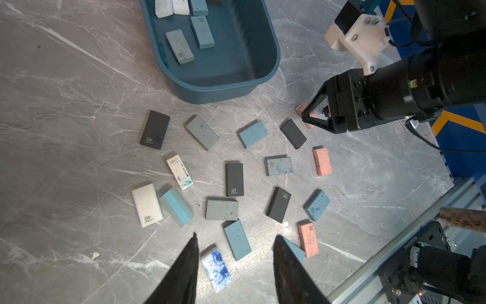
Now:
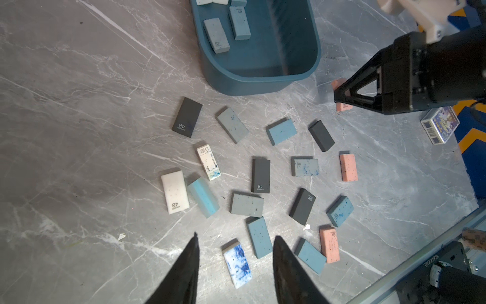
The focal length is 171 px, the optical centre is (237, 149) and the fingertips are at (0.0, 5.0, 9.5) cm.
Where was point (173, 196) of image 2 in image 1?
[146, 209]
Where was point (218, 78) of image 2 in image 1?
[181, 89]
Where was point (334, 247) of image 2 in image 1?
[312, 241]
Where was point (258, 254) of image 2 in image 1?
[236, 257]
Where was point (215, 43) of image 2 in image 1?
[178, 54]
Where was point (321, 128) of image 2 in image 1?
[292, 126]
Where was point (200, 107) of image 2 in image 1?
[168, 119]
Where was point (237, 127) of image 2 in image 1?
[206, 134]
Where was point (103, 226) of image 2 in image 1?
[75, 247]
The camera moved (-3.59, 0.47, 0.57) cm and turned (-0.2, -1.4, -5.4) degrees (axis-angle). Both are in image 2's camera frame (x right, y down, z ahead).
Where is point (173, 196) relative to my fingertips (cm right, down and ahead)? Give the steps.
Match in image 1: (146, 209)
Lens distortion: small
Without the rotation = (146, 209) rotated by (0.2, 1.4, 5.4) degrees = (146, 199)
Parallax in x = 146 - 173 = -27 px
Pixels from centre = 146 - 237 = -91 px
Depth = (focal length · move right - pixels from centre · move ahead) / parallax = (171 · (-3.59) - (-91) · 0.57) / (-27) = (-613.89 - (-51.87)) / (-27) = -562.02 / (-27) = 20.8 cm
Right of the camera ≈ -7.8 cm
Down from the camera ≈ 5.4 cm
Offset = (right, down, depth) - fingertips = (-7.8, 5.4, 20.8) - (0.0, 5.0, 9.5) = (-7.8, 0.4, 11.3) cm
Is that point where the fingertips would close? no
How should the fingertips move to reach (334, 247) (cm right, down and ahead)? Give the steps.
Match in image 1: (312, 241)
Lens distortion: small
Without the rotation = (312, 241) rotated by (0.2, 1.4, 5.4) degrees = (308, 248)
Parallax in x = 308 - 334 = -26 px
Pixels from centre = 308 - 237 = 71 px
Depth = (focal length · move right - pixels from centre · move ahead) / parallax = (171 · (-3.59) - 71 · 0.57) / (-26) = (-613.89 - 40.47) / (-26) = -654.36 / (-26) = 25.2 cm
Right of the camera ≈ 14.3 cm
Down from the camera ≈ 13.6 cm
Offset = (right, down, depth) - fingertips = (14.3, 13.6, 25.2) - (0.0, 5.0, 9.5) = (14.3, 8.6, 15.7) cm
Is that point where the fingertips would close? no
